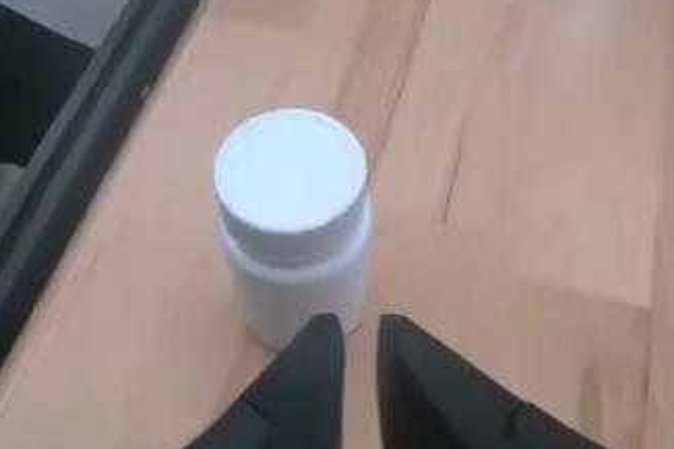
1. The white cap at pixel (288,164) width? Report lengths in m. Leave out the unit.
0.035
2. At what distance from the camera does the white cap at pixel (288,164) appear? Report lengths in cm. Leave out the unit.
16.2
